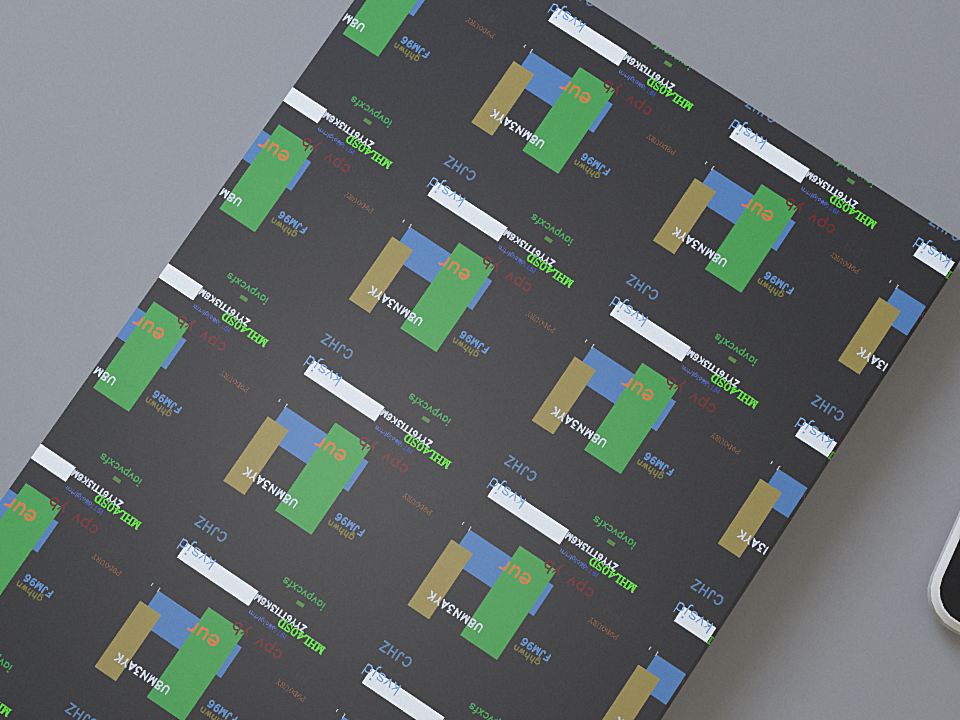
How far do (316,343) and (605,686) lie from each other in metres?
0.112

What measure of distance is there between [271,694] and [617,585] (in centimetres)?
9.0

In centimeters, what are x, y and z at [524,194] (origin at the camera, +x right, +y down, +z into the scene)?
(1.1, -4.2, 64.5)

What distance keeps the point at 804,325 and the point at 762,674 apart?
8.9cm

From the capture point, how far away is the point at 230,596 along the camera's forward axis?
0.628 meters

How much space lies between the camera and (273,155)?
2.122ft

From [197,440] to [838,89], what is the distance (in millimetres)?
192

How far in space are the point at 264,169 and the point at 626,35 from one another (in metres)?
0.099

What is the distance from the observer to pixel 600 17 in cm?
65.3

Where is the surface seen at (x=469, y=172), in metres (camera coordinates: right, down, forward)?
(-0.003, -0.048, 0.646)

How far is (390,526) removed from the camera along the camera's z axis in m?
0.631

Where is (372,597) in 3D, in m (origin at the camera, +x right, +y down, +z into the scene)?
(-0.027, 0.059, 0.627)

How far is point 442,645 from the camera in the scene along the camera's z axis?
0.625 m

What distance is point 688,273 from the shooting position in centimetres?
64.1

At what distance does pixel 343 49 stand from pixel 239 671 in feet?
0.528

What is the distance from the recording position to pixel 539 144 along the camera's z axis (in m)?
0.647

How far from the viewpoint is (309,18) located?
26.46 inches

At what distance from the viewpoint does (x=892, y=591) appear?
0.646 metres
